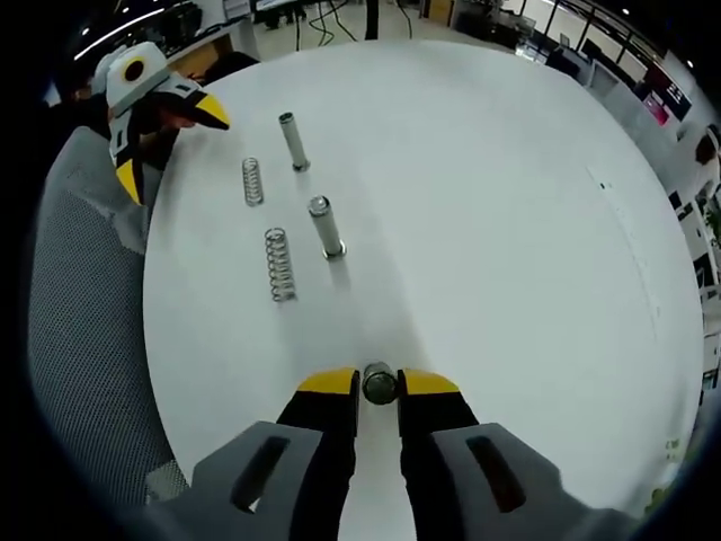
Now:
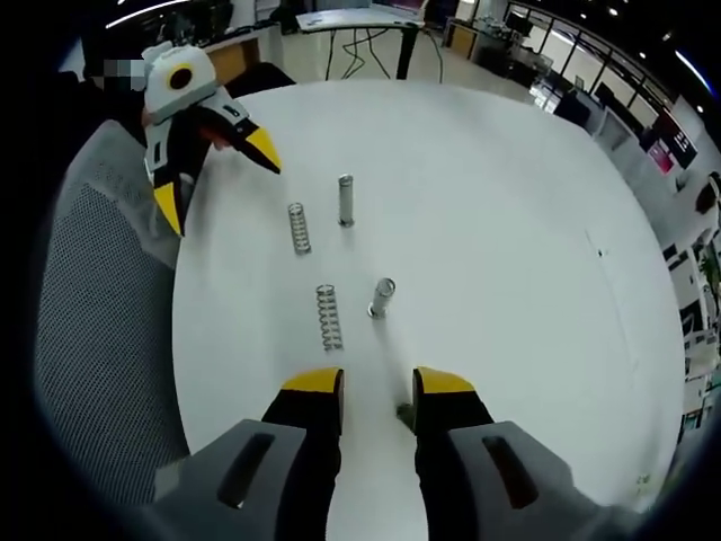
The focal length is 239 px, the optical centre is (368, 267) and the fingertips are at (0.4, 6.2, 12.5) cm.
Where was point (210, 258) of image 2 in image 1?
[175, 232]
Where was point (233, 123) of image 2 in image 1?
[184, 97]
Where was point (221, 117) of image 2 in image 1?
[174, 95]
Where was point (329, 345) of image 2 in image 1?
[280, 295]
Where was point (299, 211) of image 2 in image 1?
[253, 166]
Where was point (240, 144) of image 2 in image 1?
[194, 115]
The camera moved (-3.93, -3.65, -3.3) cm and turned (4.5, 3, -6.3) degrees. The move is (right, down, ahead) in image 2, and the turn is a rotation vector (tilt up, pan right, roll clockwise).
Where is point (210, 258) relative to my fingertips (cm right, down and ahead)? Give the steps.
In image 1: (175, 232)
Lens distortion: too large to triangulate
Depth by eye ≈ 20.7 cm
Right of the camera ≈ -16.3 cm
Down from the camera ≈ -0.9 cm
Offset = (right, down, depth) − fingertips = (-16.3, -0.9, 20.7) − (0.4, 6.2, 12.5) = (-16.7, -7.1, 8.2) cm
Between the fingers? no
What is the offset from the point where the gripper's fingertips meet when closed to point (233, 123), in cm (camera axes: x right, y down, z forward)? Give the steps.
In image 1: (184, 97)
Lens distortion: too large to triangulate
Depth by eye ≈ 16.9 cm
Right of the camera ≈ -12.7 cm
Down from the camera ≈ -13.6 cm
Offset = (right, down, depth) − fingertips = (-12.7, -13.6, 16.9) − (0.4, 6.2, 12.5) = (-13.1, -19.8, 4.4) cm
Between the fingers? no
